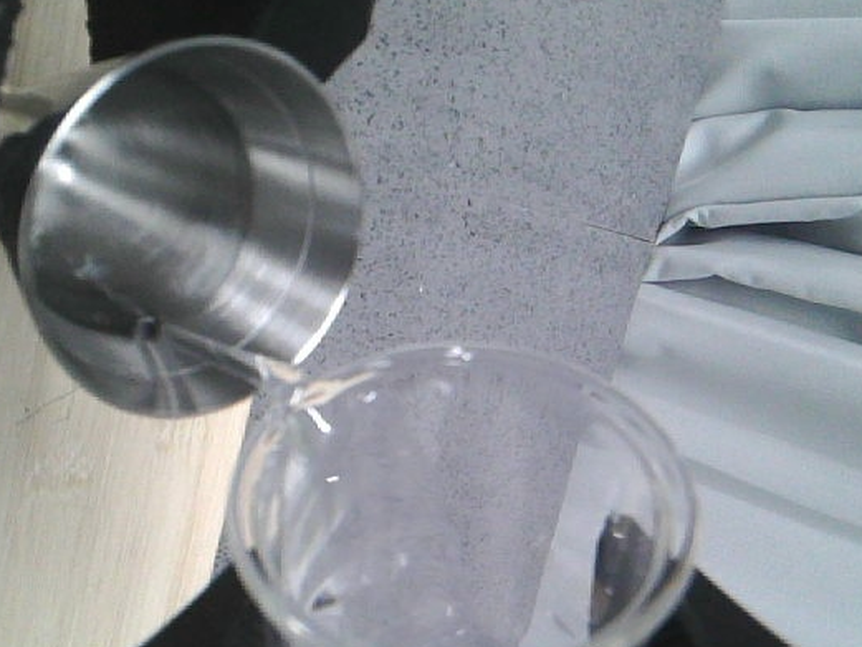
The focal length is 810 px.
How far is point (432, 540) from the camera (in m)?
0.101
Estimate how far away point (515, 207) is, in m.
0.418
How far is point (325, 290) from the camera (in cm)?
11.2
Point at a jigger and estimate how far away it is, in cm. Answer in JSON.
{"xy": [194, 212], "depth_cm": 11.2}
